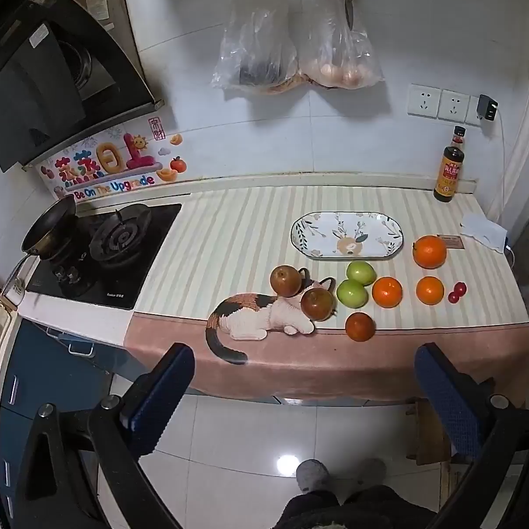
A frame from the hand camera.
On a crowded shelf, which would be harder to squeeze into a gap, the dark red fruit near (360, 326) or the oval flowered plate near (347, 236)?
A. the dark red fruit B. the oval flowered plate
B
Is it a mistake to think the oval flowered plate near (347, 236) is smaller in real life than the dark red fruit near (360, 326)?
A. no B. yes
B
